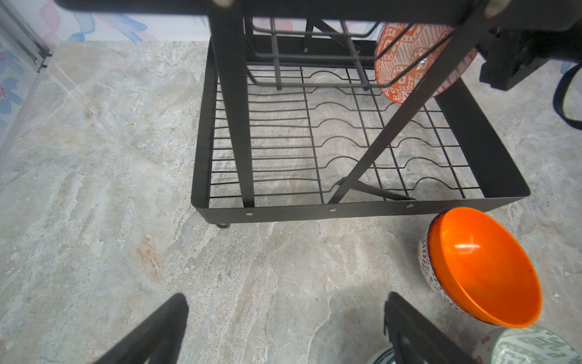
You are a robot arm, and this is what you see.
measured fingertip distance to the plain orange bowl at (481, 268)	29 centimeters
